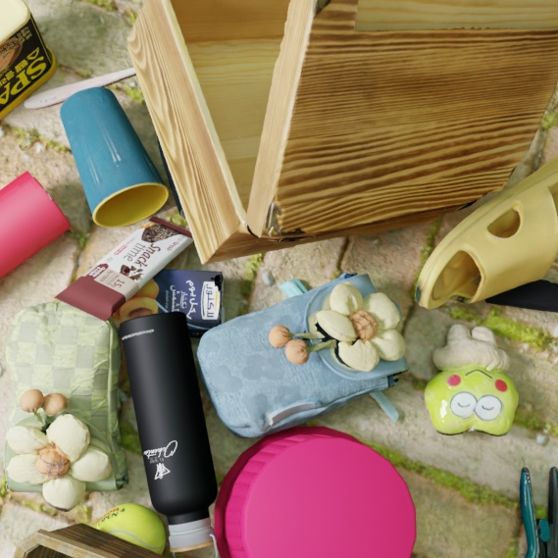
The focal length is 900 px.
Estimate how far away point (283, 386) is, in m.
0.77
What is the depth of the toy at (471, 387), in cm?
88.2
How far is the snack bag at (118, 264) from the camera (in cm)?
85.1
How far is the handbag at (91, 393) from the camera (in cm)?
80.9
